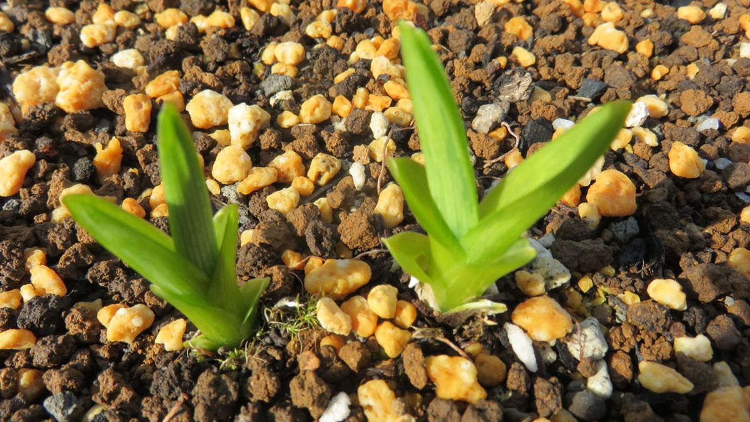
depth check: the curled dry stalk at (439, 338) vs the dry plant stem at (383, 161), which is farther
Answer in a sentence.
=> Of the curled dry stalk at (439, 338) and the dry plant stem at (383, 161), the one with the larger depth is the dry plant stem.
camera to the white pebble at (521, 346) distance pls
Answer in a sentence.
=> From the viewpoint of this photo, the white pebble at (521, 346) is 10.0 centimeters away.
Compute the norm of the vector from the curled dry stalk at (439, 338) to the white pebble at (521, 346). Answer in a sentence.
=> The distance of the curled dry stalk at (439, 338) from the white pebble at (521, 346) is about 1.2 centimeters.
